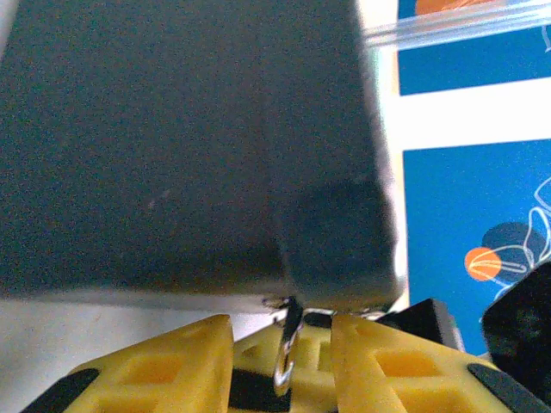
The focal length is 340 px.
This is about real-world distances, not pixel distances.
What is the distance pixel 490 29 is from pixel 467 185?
0.30m

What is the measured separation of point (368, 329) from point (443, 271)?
65.8 centimetres

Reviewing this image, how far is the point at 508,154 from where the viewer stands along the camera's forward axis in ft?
2.08

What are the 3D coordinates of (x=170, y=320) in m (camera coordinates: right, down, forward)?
(-0.045, 0.049, 0.144)

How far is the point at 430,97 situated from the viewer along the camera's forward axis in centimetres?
67.7

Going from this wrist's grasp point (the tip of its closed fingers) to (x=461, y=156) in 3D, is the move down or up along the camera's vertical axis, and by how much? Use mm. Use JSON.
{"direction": "up", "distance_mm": 132}

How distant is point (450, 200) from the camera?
658 mm

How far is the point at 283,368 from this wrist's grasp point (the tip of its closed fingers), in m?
0.02

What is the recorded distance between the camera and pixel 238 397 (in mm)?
107

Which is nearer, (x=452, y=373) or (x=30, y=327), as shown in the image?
(x=452, y=373)

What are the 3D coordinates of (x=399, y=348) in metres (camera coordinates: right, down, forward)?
(0.026, 0.030, 0.071)

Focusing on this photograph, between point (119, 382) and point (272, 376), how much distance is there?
0.06 metres

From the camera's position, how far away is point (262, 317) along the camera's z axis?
24.5cm

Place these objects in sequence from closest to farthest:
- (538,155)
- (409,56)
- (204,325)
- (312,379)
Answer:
(204,325) < (312,379) < (538,155) < (409,56)

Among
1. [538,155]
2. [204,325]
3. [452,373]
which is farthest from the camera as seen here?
[538,155]

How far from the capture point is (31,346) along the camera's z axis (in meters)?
0.09

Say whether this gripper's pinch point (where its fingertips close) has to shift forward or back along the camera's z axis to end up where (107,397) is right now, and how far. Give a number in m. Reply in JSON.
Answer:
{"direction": "back", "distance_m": 0.036}

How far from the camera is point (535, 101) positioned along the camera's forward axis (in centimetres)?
62.5

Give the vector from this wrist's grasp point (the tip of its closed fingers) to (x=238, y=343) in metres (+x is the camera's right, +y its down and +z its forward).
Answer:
(-0.014, 0.013, 0.024)

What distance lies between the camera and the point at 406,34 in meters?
0.67

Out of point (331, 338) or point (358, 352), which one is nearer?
point (358, 352)

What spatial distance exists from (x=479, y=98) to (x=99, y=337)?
0.75 meters

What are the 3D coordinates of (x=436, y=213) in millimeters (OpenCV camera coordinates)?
(317, 15, 664)

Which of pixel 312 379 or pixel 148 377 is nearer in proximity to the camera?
pixel 148 377

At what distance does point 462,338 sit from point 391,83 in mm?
526

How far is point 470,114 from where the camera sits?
25.79 inches

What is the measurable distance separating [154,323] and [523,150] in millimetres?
728
